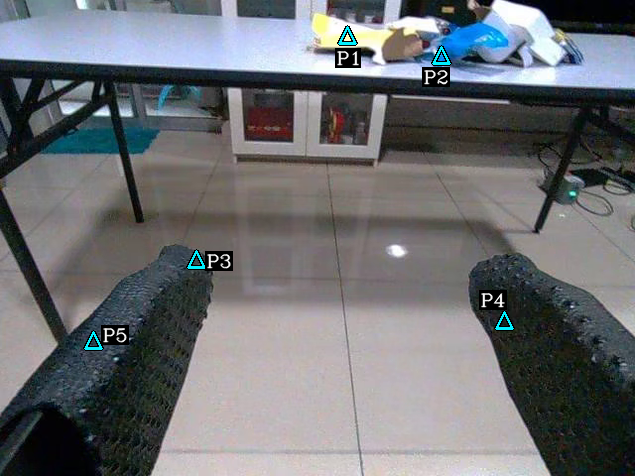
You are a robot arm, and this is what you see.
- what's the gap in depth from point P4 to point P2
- The gap is 58.4 cm.
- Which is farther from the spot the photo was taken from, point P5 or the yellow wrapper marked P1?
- The yellow wrapper marked P1 is farther.
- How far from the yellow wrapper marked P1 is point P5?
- Around 76.2 cm, point to point.
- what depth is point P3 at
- Roughly 9.4 cm.
